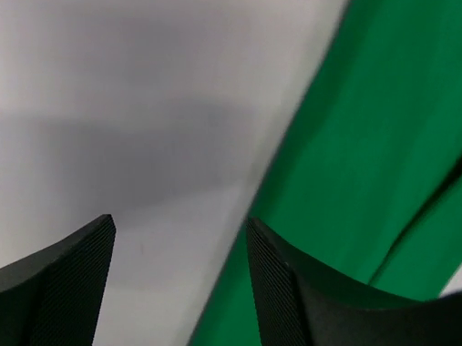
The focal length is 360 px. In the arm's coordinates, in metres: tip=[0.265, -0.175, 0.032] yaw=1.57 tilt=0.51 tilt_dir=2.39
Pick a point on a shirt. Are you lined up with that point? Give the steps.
Shirt: pixel (375, 159)
Going straight down, the gripper lands at: (159, 189)
Offset right in the picture ≈ 0.131 m
Offset up in the picture ≈ -0.003 m
Picture right, in the arm's axes = (cos(yaw), sin(yaw)) = (cos(1.57), sin(1.57)) = (0.001, 1.000)
Picture up, in the arm's axes = (-sin(yaw), cos(yaw)) = (-1.000, 0.001)
Move = offset right × picture right + offset up × picture up = 0.131 × (0.001, 1.000) + (-0.003) × (-1.000, 0.001) = (0.003, 0.131) m
Target = tip + move = (0.265, -0.175) + (0.003, 0.131) = (0.268, -0.044) m
Length of the move = √(0.003² + 0.131²) = 0.131 m
Lined up (within 0.02 m)? 0.131 ≥ 0.02, so no
